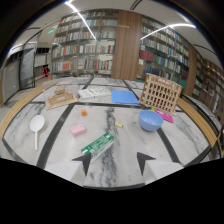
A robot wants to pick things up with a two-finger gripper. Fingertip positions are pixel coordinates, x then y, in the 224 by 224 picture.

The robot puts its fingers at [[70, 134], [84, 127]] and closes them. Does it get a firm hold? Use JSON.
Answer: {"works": true}

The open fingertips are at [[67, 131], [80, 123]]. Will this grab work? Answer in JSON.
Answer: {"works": false, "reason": "misses"}

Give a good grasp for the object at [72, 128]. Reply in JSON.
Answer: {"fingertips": [[71, 136], [86, 128]]}

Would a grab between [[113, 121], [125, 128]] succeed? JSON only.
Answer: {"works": true}

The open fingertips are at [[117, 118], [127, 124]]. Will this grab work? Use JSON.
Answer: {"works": false, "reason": "misses"}

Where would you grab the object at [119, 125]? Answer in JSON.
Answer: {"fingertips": [[114, 128], [121, 122]]}

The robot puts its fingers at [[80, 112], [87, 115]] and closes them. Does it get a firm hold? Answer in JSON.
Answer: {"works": true}

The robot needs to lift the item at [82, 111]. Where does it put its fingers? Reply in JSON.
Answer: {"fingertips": [[80, 115], [87, 112]]}

